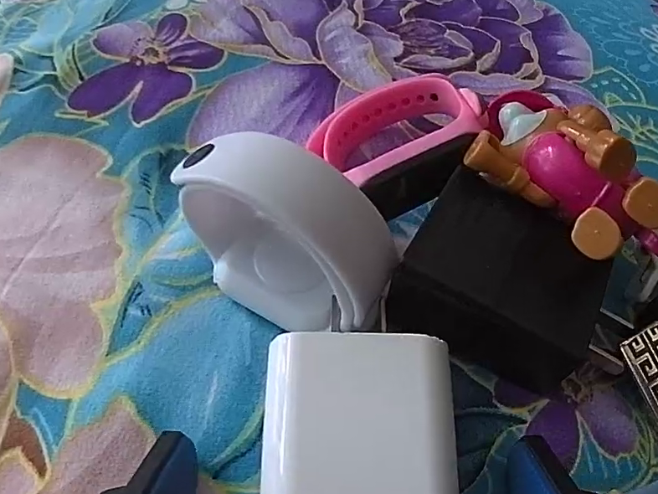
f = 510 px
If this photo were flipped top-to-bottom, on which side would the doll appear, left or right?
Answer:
right
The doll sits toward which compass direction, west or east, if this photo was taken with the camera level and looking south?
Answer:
west
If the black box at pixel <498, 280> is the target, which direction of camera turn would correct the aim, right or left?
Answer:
right
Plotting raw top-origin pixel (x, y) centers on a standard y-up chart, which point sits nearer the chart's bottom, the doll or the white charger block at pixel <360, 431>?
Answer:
the doll
